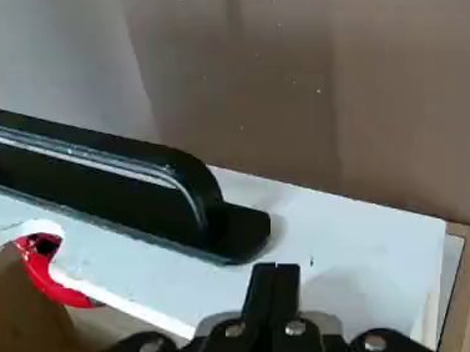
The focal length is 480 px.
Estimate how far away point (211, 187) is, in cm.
18.5
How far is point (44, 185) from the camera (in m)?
0.219
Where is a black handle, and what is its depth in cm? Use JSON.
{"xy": [81, 176], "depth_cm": 22.1}
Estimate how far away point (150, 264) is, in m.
0.178
